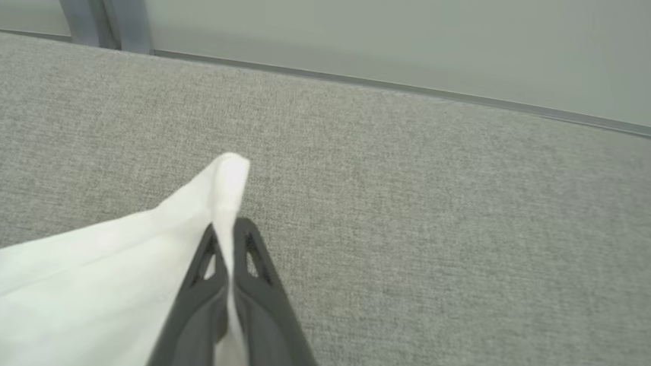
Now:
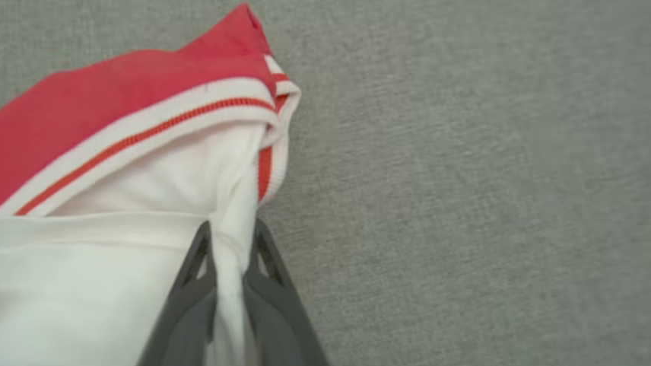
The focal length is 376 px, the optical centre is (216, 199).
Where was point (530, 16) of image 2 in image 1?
out of view
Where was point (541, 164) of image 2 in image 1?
out of view
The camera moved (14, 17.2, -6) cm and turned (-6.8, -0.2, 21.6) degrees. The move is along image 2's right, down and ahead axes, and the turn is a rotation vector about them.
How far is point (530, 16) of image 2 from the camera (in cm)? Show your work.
Match in image 1: out of view, so can't triangulate
Depth by eye ≈ 15.4 cm
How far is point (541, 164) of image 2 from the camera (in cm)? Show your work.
Match in image 1: out of view, so can't triangulate
Depth by eye ≈ 13.9 cm
